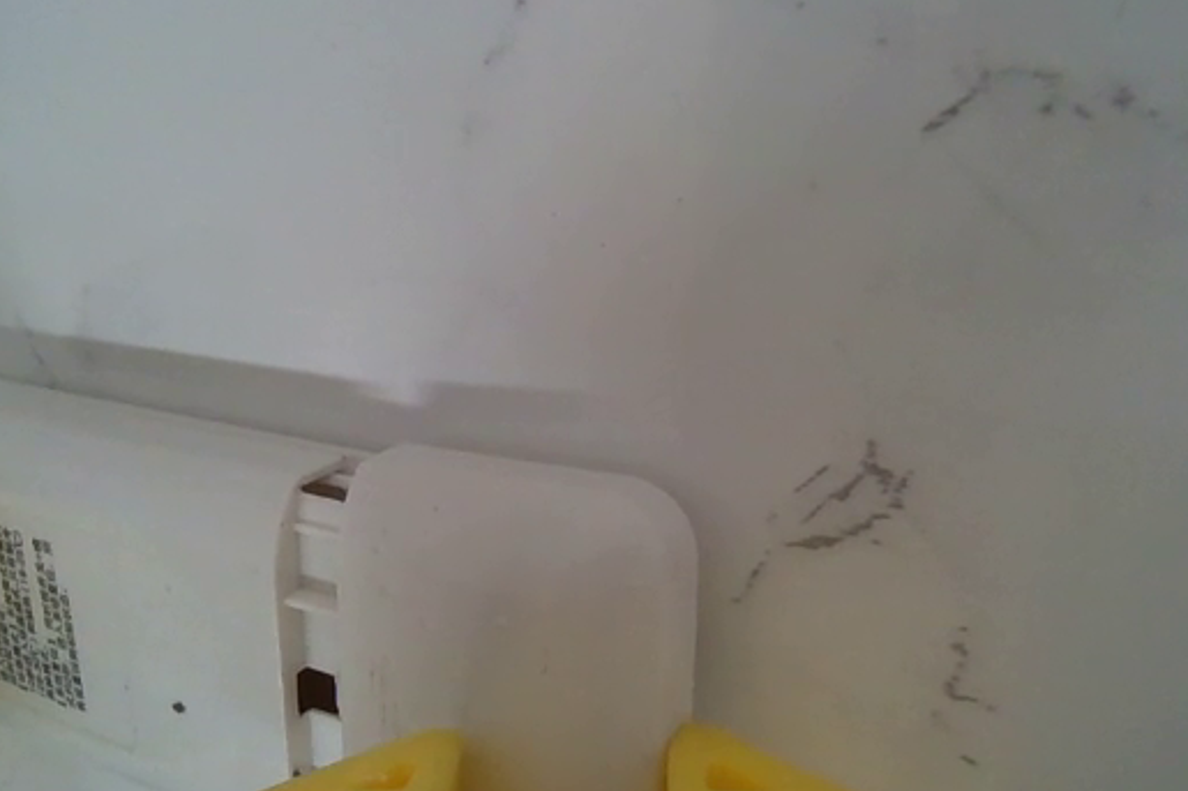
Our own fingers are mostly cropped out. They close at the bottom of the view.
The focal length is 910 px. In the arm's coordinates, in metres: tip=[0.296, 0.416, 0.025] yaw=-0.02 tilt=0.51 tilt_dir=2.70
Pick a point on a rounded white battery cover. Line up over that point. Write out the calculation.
Rounded white battery cover: pixel (529, 609)
Spot straight below the gripper: (556, 782)
Error right in the image ≈ -0.002 m
Error up in the image ≈ 0.018 m
Image right, in the arm's axes = (cos(yaw), sin(yaw)) = (cos(-0.02), sin(-0.02)) = (1.000, -0.020)
Image up, in the arm's axes = (-sin(yaw), cos(yaw)) = (0.020, 1.000)
Move = error right × image right + error up × image up = -0.002 × (1.000, -0.020) + 0.018 × (0.020, 1.000) = (-0.002, 0.018) m
Goal = tip + move = (0.296, 0.416) + (-0.002, 0.018) = (0.294, 0.434) m
Length of the move = √((-0.002)² + 0.018²) = 0.018 m
Lined up before moving (within 0.02 m)? 0.018 < 0.02, so yes
